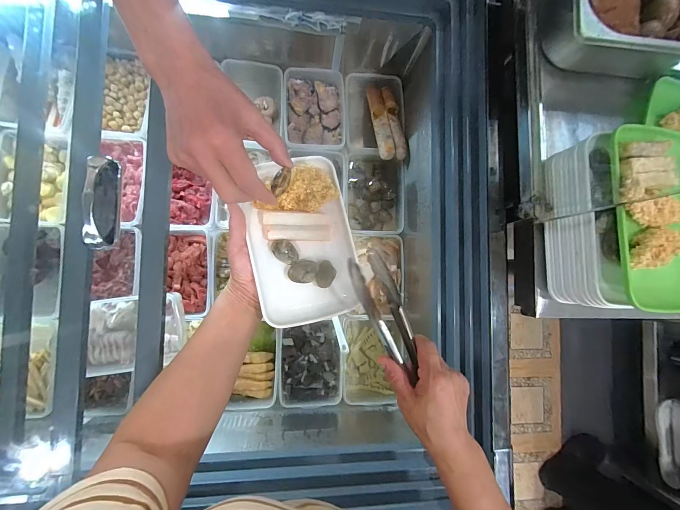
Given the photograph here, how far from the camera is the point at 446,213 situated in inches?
20.43

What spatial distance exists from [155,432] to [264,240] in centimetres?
23.5

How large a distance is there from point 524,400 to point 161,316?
1.41 meters

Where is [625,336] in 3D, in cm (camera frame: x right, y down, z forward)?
(116.9, 33.2, 127.7)

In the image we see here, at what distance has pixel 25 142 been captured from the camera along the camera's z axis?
439 mm

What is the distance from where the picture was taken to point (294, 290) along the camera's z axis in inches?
15.98

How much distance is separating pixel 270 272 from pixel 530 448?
1445 mm

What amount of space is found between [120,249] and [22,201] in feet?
0.65

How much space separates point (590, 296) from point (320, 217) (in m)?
0.34

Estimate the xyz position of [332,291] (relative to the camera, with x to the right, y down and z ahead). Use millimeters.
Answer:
(-10, 48, 413)

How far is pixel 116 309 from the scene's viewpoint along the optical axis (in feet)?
1.87

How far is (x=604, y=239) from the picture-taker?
1.249ft

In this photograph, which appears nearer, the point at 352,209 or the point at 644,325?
the point at 352,209

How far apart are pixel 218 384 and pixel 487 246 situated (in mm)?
409

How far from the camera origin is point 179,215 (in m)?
0.64

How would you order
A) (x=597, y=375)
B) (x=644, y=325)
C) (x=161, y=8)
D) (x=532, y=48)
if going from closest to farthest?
(x=161, y=8), (x=532, y=48), (x=644, y=325), (x=597, y=375)

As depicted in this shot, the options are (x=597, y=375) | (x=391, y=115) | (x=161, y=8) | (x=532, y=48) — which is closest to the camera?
(x=161, y=8)

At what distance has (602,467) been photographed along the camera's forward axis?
1.18 meters

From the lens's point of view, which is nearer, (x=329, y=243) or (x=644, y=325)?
(x=329, y=243)

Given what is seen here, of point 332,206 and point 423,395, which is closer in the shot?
point 423,395

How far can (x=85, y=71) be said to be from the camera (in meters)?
0.44

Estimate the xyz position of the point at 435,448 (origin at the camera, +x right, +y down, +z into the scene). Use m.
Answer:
(0.097, 0.198, 0.319)

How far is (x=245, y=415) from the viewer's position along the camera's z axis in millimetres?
604
